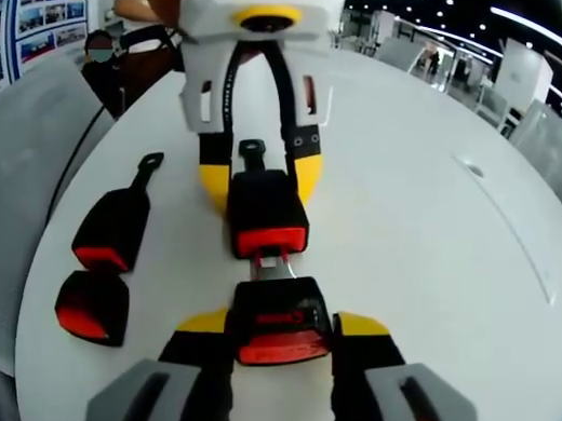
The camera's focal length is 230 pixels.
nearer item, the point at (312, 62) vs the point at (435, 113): point at (312, 62)
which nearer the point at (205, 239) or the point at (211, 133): point at (211, 133)
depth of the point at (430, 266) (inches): 6.1
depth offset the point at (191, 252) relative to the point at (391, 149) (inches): -4.9
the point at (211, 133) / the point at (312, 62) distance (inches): 3.2
